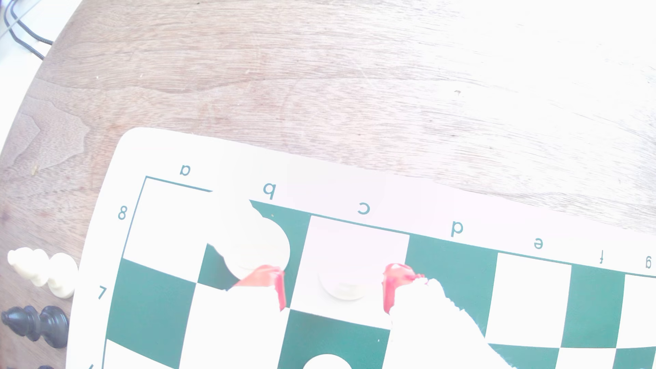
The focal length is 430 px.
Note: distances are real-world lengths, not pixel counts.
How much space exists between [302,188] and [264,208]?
0.017 metres

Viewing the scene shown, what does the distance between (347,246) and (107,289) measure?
0.340 feet

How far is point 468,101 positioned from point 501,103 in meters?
0.016

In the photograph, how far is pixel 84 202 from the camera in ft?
0.526

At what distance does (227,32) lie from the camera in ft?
0.626

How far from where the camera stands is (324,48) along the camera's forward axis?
187 mm

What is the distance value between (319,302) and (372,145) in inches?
2.60

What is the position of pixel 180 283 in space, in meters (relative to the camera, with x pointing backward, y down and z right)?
(-0.150, 0.035, -0.064)

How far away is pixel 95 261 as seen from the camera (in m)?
0.151

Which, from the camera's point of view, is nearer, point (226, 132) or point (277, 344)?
point (277, 344)

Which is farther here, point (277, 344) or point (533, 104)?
point (533, 104)

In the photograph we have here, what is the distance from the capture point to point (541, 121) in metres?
0.178

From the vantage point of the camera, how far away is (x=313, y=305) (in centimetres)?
14.9

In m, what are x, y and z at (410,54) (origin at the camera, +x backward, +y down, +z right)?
(-0.187, -0.066, 0.031)

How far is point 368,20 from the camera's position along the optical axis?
0.637ft

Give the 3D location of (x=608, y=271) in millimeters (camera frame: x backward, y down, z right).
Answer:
(-153, 36, 121)

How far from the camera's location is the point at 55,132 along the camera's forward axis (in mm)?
172

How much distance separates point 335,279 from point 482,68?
12.0 centimetres

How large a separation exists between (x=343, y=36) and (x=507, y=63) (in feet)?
0.272

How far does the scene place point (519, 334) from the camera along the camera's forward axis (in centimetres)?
14.5
